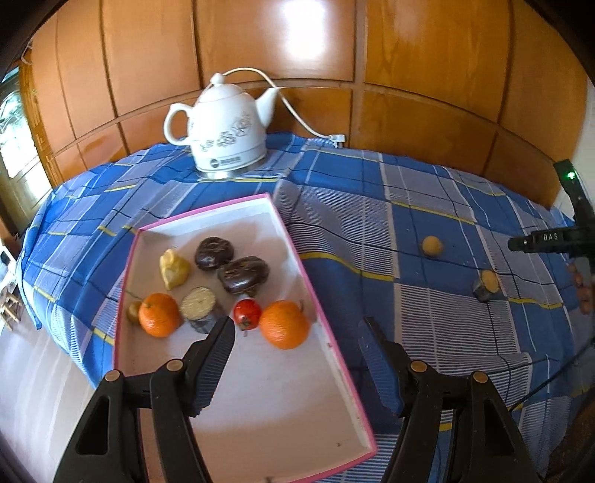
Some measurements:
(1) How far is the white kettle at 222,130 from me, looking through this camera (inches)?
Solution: 12.8 in
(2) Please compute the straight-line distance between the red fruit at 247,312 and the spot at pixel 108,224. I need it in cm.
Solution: 33.4 cm
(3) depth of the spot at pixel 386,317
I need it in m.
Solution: 0.201 m
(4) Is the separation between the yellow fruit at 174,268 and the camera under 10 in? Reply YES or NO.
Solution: YES
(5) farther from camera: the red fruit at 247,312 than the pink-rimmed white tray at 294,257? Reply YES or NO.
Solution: NO
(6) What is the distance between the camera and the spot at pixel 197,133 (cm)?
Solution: 33.3 cm
